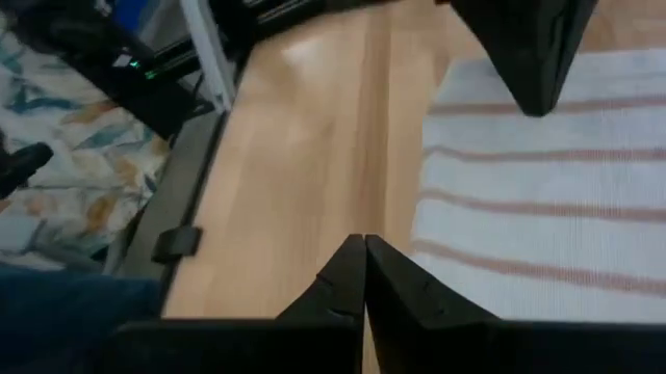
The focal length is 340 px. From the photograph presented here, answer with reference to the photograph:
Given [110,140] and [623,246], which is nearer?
[623,246]

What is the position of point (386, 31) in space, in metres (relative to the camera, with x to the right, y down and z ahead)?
(0.049, -0.141, 0.299)

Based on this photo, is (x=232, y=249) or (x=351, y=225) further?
(x=232, y=249)

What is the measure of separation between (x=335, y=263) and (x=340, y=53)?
0.911ft

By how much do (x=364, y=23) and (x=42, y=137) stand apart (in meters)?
2.081

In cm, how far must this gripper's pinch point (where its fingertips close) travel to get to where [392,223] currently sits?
9.9

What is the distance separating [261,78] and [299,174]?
0.522 ft

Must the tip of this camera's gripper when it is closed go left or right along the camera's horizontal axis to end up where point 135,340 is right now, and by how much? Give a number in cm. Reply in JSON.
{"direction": "left", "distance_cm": 3.1}

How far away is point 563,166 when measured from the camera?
172mm

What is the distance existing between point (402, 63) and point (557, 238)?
0.571 feet

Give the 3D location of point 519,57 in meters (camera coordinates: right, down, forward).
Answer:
(0.089, -0.062, 0.158)

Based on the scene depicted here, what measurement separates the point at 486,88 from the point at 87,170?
7.290 feet

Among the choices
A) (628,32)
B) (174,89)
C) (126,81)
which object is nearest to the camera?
(628,32)

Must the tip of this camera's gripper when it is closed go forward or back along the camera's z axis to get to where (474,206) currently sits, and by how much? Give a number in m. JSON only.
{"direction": "forward", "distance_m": 0.076}

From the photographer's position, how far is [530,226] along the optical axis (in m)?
0.166

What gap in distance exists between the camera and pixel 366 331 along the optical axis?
0.591ft

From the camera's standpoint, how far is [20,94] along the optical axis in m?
1.634

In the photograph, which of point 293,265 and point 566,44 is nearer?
point 566,44

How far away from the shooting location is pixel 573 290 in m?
0.145

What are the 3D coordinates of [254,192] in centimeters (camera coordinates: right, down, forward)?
(-6.6, 0.3, 28.3)

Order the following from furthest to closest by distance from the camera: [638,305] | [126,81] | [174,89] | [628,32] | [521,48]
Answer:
1. [174,89]
2. [126,81]
3. [628,32]
4. [521,48]
5. [638,305]

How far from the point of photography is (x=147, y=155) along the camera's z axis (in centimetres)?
210.0

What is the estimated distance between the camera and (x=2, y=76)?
5.174 ft

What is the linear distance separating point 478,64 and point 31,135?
7.204ft

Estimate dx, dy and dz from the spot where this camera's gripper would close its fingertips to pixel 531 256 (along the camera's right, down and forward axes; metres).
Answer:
(0.085, 0.014, 0.051)

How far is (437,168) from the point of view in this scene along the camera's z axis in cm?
20.7

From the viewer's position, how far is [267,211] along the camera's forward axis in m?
0.263
